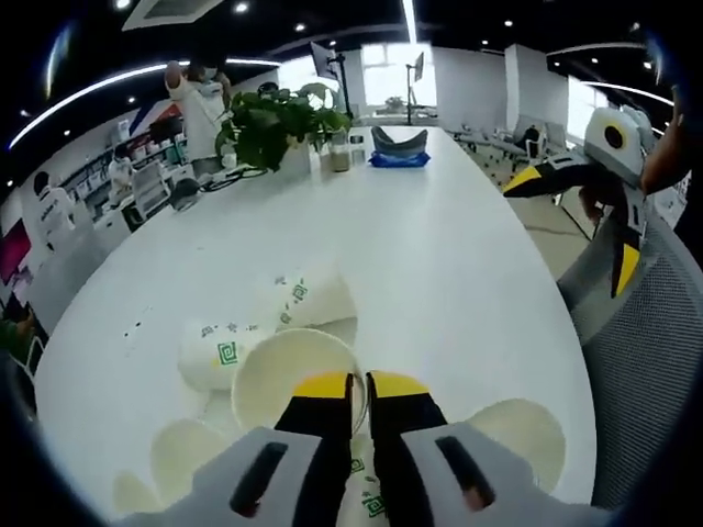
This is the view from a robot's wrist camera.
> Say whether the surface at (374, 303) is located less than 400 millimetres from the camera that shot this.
Yes.
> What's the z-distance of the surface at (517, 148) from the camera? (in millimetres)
2203 millimetres.
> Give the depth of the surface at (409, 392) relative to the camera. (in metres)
0.086 metres.
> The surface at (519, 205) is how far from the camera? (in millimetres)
2111 millimetres.
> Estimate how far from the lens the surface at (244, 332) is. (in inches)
6.4 inches.
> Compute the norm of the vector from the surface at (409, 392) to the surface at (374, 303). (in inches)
6.7 inches.
